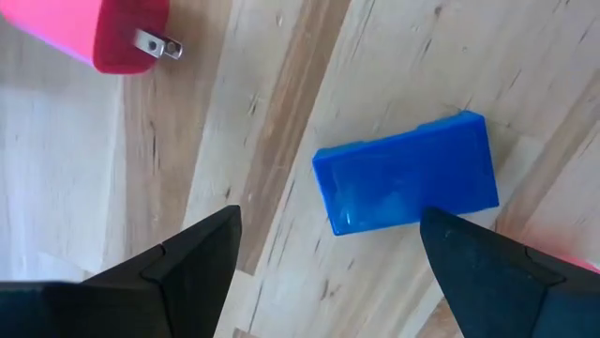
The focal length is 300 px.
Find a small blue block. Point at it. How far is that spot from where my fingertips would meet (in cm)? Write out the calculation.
Where the fingertips would meet: pixel (330, 224), depth ≈ 11.0 cm
Small blue block: pixel (405, 184), depth ≈ 11.1 cm
Ahead = object depth - fingertip depth = 11.1 - 11.0 = 0.1 cm
Right of the fingertips ≈ 2.8 cm
Down from the fingertips ≈ -1.4 cm
Straight-line distance = √(ahead² + right² + down²) = √(0.1² + 2.8² + (-1.4)²) = 3.1 cm
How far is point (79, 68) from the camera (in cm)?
14.1
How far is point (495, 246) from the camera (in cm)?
7.3
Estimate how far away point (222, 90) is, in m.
0.131
